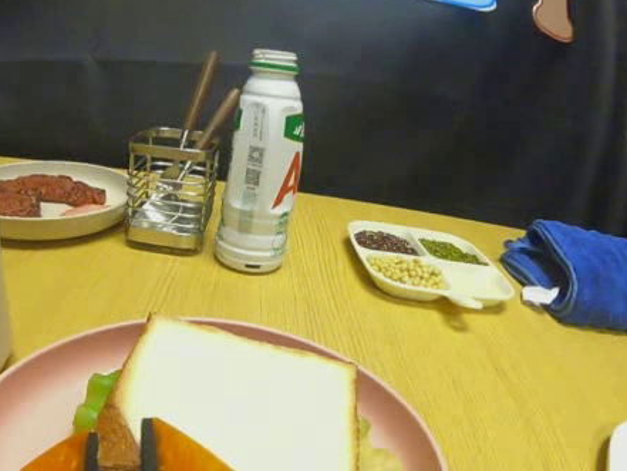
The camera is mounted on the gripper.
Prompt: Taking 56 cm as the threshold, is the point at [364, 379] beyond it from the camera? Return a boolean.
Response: False

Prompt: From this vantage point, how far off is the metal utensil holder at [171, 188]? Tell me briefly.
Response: Around 39.1 cm.

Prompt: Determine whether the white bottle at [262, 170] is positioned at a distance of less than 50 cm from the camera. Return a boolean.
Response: True

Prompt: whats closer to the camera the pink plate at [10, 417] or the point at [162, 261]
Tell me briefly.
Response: Should be the pink plate at [10, 417].

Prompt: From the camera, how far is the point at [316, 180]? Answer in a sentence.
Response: Its depth is about 72.5 cm.

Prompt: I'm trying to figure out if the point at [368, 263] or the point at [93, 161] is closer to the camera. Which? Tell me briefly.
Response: The point at [368, 263], by the look of it.

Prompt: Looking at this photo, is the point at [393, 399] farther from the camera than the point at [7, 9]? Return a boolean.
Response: False

